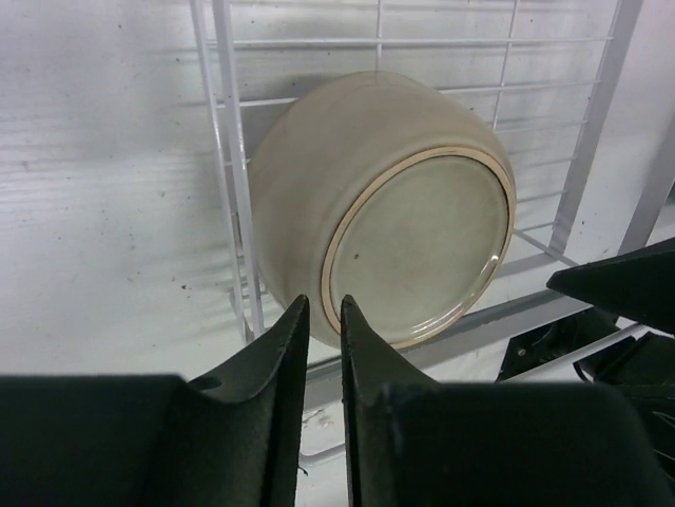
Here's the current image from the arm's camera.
Q1. How far from the camera would you say the surface at <587, 312> is, in cm?
A1. 46cm

Q2. Say how far the surface at <587, 312> is from the surface at <229, 284>. Use cm.
A2. 40cm

Q3. From the camera's point of view, which is nearer: the surface at <229, 284> or the surface at <17, 70>?
A3. the surface at <17, 70>

Q4. Nearer to camera: the surface at <274, 348>, or the surface at <297, 286>?
A4. the surface at <274, 348>

Q5. Please report the distance between the lens and the surface at <338, 305>. Use cm.
A5. 18cm

